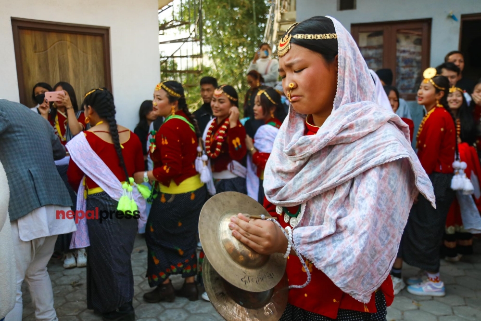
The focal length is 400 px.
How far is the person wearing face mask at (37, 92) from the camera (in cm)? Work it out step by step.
Endpoints: (45, 82), (32, 110)
Physical span ≈ 37.6 cm
Span in the image = √((45 - 32)² + (110 - 82)²) = 31 px
Depth = focal length · physical span / span in the image = 400 · 37.6 / 31 = 485.2 cm
